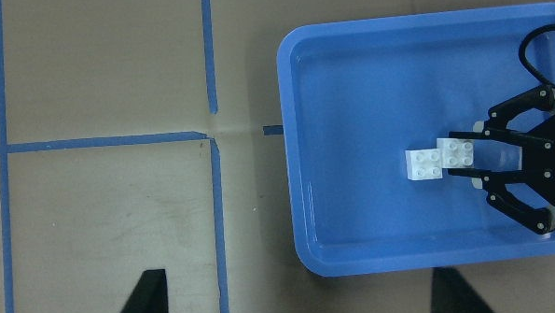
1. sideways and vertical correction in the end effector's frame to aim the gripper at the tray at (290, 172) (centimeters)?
1.1cm right, 3.2cm down.
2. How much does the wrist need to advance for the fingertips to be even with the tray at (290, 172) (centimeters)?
29.5cm.
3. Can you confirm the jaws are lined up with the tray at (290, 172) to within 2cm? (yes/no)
No
